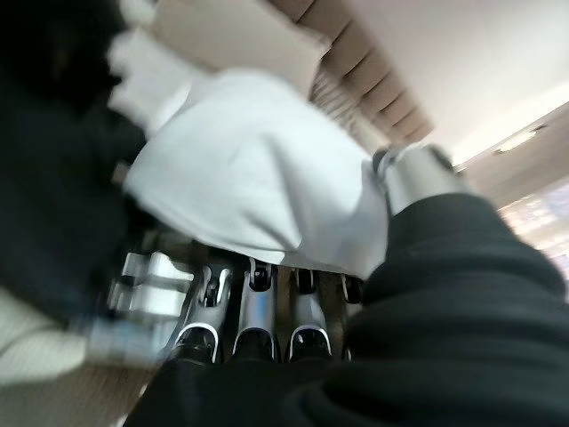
Distance from camera: which is greater, the spot at pixel column 138, row 105 or the spot at pixel column 180, row 81? The spot at pixel column 180, row 81.
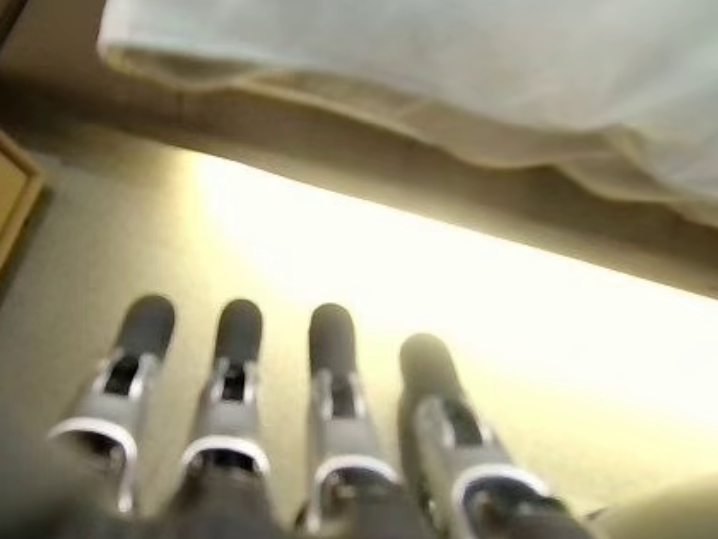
Distance from camera: which is greater, the spot at pixel column 320, row 12 or the spot at pixel column 667, row 310? The spot at pixel column 667, row 310.
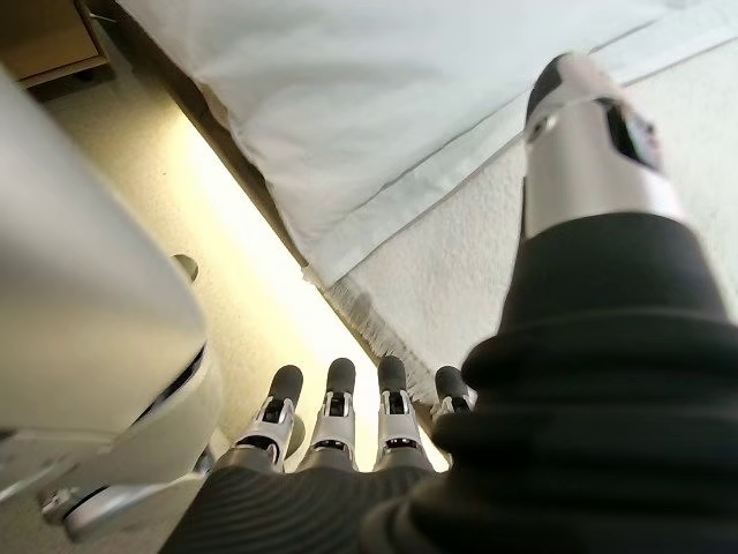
Distance from camera: which is greater, the spot at pixel column 421, row 384 or the spot at pixel column 226, row 144? The spot at pixel column 226, row 144.
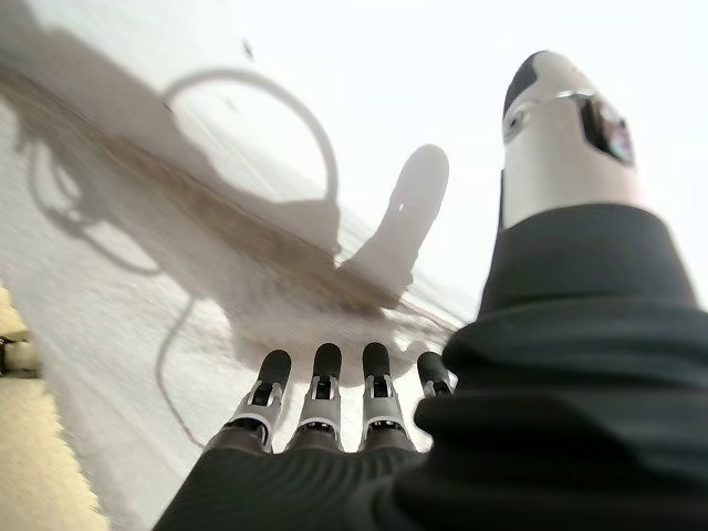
Distance from camera: which is greater, the spot at pixel column 502, row 86 or the spot at pixel column 115, row 263? The spot at pixel column 115, row 263.
